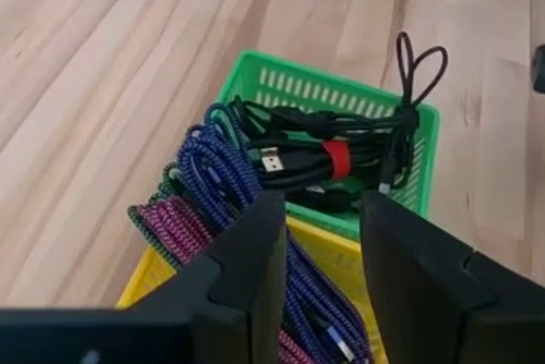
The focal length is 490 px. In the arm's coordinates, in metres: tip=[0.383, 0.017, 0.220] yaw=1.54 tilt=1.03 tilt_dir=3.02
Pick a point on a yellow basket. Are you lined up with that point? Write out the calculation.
Yellow basket: at (336, 252)
Spot straight below the gripper: below the image
Offset right in the image ~ 0.046 m
Offset up in the image ~ 0.071 m
Image right, in the arm's axes = (cos(yaw), sin(yaw)) = (cos(1.54), sin(1.54)) = (0.031, 1.000)
Image up, in the arm's axes = (-sin(yaw), cos(yaw)) = (-1.000, 0.031)
Move = offset right * image right + offset up * image up = 0.046 * (0.031, 1.000) + 0.071 * (-1.000, 0.031) = (-0.070, 0.048) m
Target = tip + move = (0.383, 0.017) + (-0.070, 0.048) = (0.313, 0.065) m
Distance to move = sqrt((-0.070)**2 + 0.048**2) = 0.085 m
Lined up (within 0.02 m)? 0.085 >= 0.02, so no
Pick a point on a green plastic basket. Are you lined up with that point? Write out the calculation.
Green plastic basket: at (270, 81)
Spot straight below the gripper: below the image
Offset right in the image ~ 0.004 m
Offset up in the image ~ 0.206 m
Image right, in the arm's axes = (cos(yaw), sin(yaw)) = (cos(1.54), sin(1.54)) = (0.031, 1.000)
Image up, in the arm's axes = (-sin(yaw), cos(yaw)) = (-1.000, 0.031)
Move = offset right * image right + offset up * image up = 0.004 * (0.031, 1.000) + 0.206 * (-1.000, 0.031) = (-0.206, 0.010) m
Target = tip + move = (0.383, 0.017) + (-0.206, 0.010) = (0.177, 0.027) m
Distance to move = sqrt((-0.206)**2 + 0.010**2) = 0.206 m
Lined up (within 0.02 m)? 0.206 >= 0.02, so no
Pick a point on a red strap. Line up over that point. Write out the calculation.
Red strap: at (336, 147)
Spot straight below the gripper: below the image
Offset right in the image ~ 0.050 m
Offset up in the image ~ 0.147 m
Image right, in the arm's axes = (cos(yaw), sin(yaw)) = (cos(1.54), sin(1.54)) = (0.031, 1.000)
Image up, in the arm's axes = (-sin(yaw), cos(yaw)) = (-1.000, 0.031)
Move = offset right * image right + offset up * image up = 0.050 * (0.031, 1.000) + 0.147 * (-1.000, 0.031) = (-0.145, 0.055) m
Target = tip + move = (0.383, 0.017) + (-0.145, 0.055) = (0.238, 0.072) m
Distance to move = sqrt((-0.145)**2 + 0.055**2) = 0.155 m
Lined up to begin with (within 0.02 m)? 0.155 >= 0.02, so no
